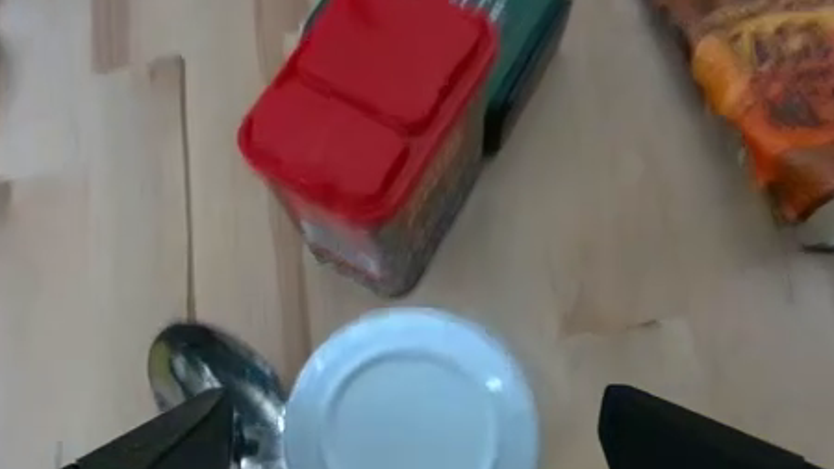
lateral and vertical gripper move to the red-lidded spice tin at (380, 125) (inches; use signs: + is left and down) = +0.3, -1.8
axial distance tip to the red-lidded spice tin at (380, 125) (inches) = 2.2
end effector lateral offset to the white round lid at (410, 436) (inches; count left as positive) = +0.1
